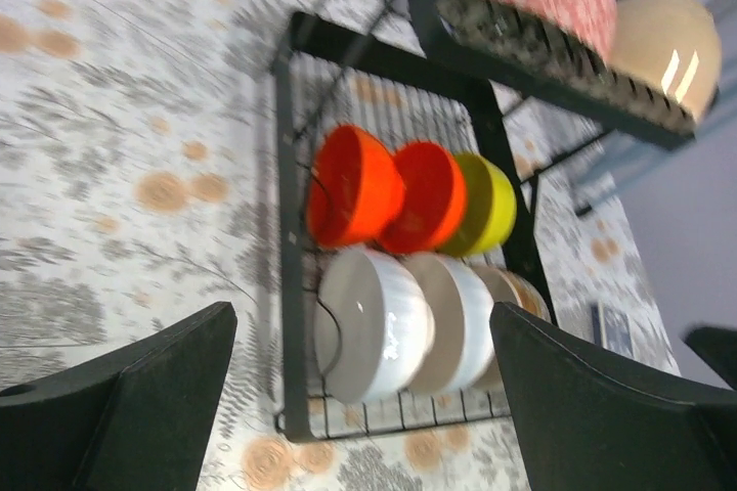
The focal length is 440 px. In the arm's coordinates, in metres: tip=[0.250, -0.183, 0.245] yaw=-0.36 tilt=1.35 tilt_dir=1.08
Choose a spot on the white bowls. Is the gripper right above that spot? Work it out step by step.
White bowls: at (376, 322)
Spot straight below the gripper: (211, 389)
Gap right in the image ≈ 0.080 m
Gap up in the image ≈ 0.038 m
Image right, in the arm's axes = (cos(yaw), sin(yaw)) = (cos(-0.36), sin(-0.36)) = (0.936, -0.352)
Image up, in the arm's axes = (-sin(yaw), cos(yaw)) = (0.352, 0.936)
Move = gap right · image right + gap up · image up = 0.080 · (0.936, -0.352) + 0.038 · (0.352, 0.936) = (0.088, 0.007) m
New position = tip + move = (0.250, -0.183) + (0.088, 0.007) = (0.338, -0.176) m
Distance to move = √(0.088² + 0.007²) = 0.088 m
Lined up (within 0.02 m)? 0.088 ≥ 0.02, so no
